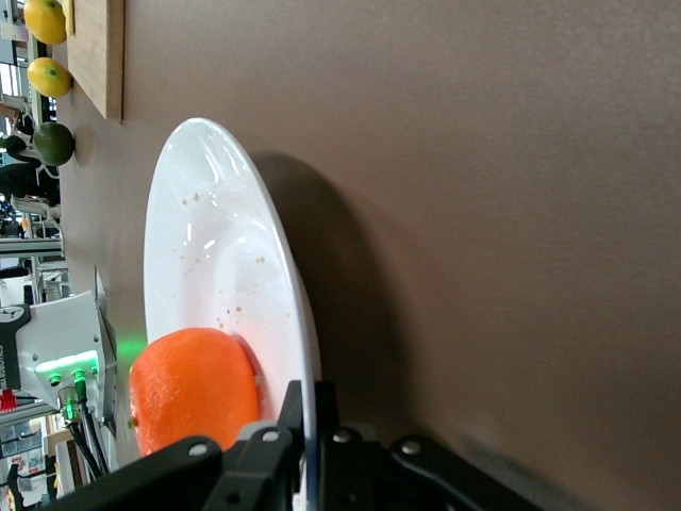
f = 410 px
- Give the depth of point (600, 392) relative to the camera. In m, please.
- around 0.097 m
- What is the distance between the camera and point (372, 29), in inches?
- around 5.8 in
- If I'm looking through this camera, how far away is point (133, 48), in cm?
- around 39.8 cm
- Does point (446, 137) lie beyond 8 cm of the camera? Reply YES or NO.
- YES
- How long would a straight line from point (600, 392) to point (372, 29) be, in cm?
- around 13.4 cm
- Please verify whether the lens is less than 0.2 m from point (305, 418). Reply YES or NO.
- YES
